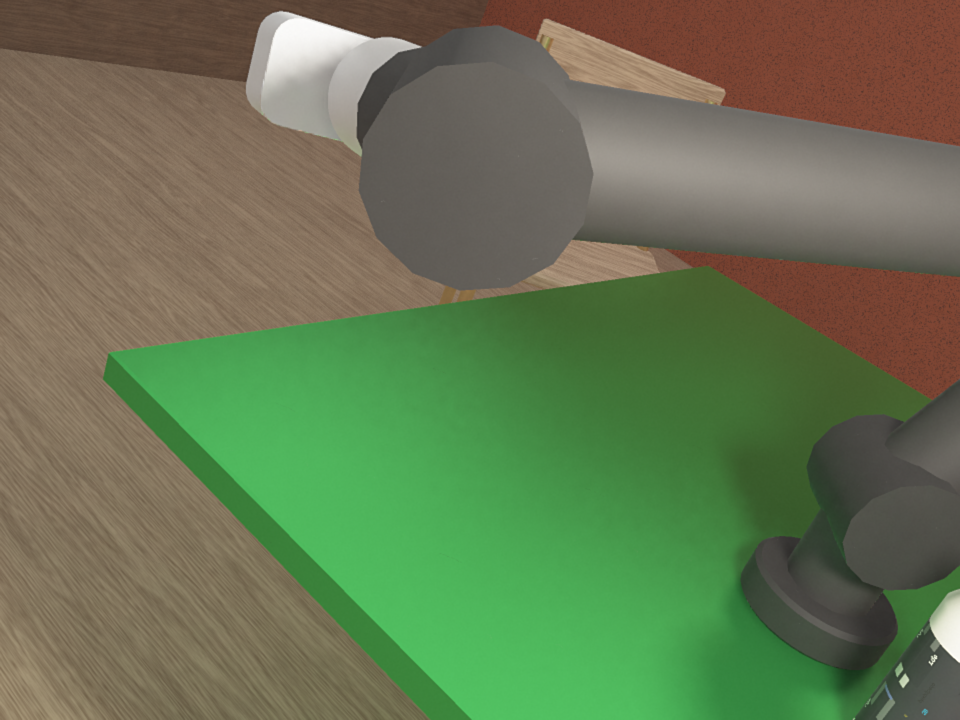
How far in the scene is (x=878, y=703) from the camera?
67.7cm

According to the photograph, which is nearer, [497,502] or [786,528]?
[497,502]

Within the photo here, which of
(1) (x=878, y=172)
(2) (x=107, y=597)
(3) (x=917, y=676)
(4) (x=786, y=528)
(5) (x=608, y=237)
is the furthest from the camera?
(2) (x=107, y=597)

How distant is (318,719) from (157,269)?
4.315ft

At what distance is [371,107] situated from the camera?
0.472m

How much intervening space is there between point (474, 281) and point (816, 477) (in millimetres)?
487

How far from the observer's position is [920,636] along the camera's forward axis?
660 mm

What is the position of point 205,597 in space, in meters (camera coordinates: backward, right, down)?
(-1.484, -0.417, 0.361)

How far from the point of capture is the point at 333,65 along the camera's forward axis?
53.9cm

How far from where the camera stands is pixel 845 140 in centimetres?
50.0

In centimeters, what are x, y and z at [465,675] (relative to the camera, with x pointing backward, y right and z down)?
(-62.5, -0.9, 20.2)

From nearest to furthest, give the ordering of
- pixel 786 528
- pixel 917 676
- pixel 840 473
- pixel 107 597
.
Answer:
1. pixel 917 676
2. pixel 840 473
3. pixel 786 528
4. pixel 107 597

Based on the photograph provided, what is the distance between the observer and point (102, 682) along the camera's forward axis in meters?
1.290

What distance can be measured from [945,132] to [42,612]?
3.089 m

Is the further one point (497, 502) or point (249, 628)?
point (249, 628)

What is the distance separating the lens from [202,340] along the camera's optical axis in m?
0.861

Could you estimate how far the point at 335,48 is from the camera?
0.536m

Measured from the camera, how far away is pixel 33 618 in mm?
1338

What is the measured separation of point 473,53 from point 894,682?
20.54 inches

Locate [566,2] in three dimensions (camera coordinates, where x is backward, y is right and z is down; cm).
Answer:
(-426.8, 37.8, -156.2)

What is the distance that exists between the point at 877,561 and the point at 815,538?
5.8 centimetres

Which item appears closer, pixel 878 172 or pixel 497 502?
pixel 878 172

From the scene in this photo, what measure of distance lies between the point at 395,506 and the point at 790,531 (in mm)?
417
